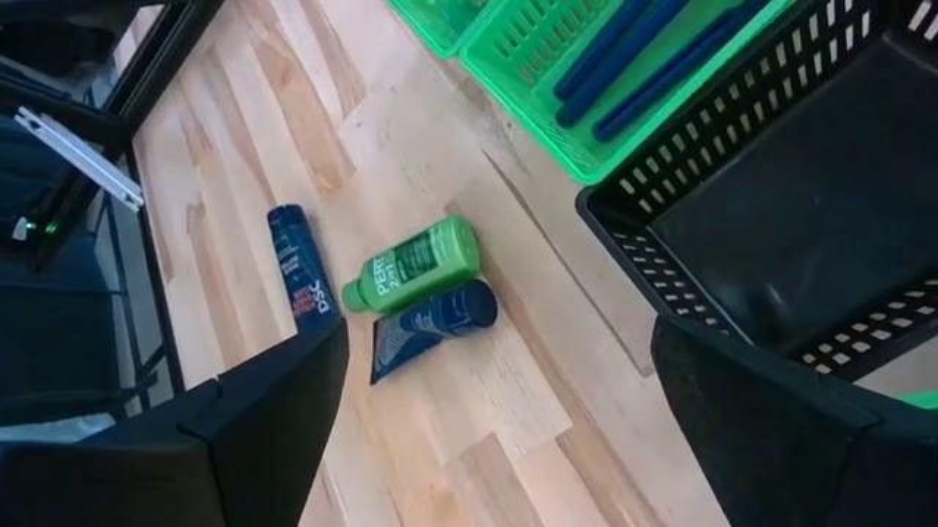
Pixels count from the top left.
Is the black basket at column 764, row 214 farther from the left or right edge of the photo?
left

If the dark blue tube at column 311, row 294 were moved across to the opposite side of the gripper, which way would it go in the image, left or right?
right

